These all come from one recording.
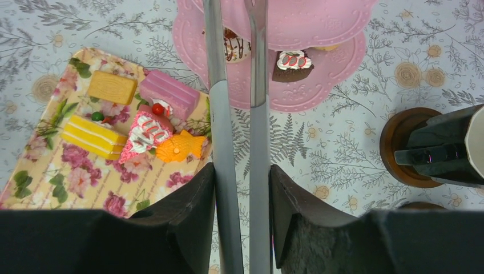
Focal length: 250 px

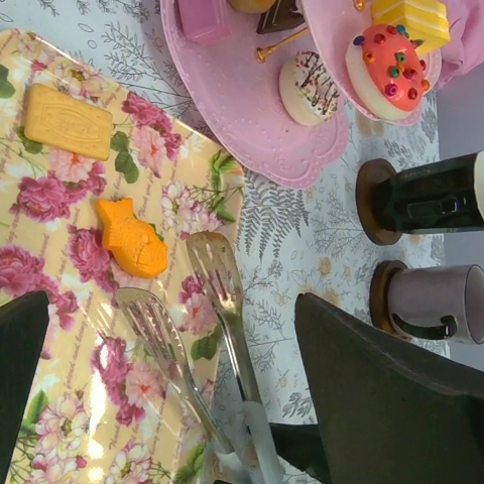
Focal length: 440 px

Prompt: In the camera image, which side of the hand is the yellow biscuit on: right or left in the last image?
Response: Left

